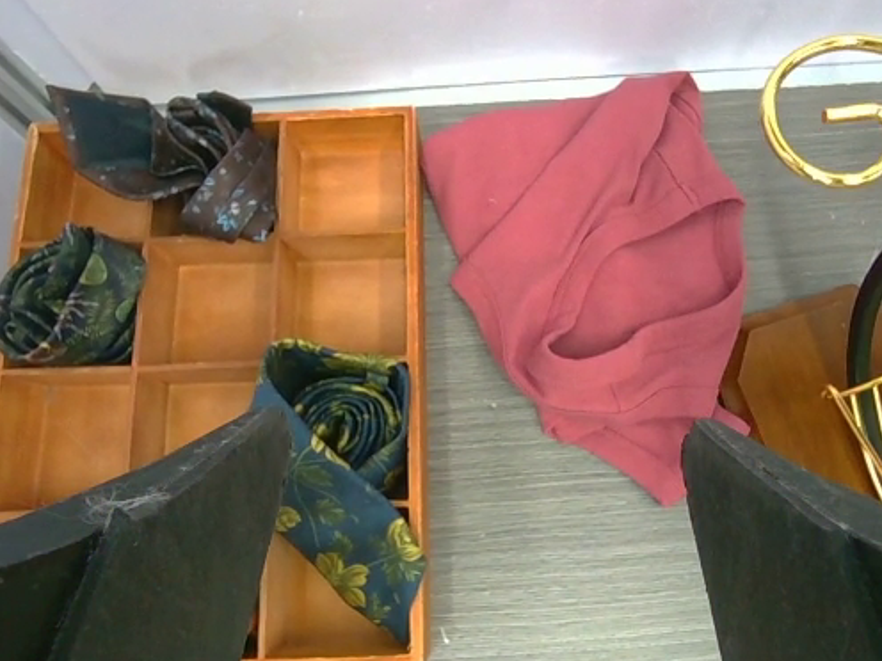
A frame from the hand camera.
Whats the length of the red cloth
27.8cm
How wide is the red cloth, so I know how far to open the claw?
17.9cm
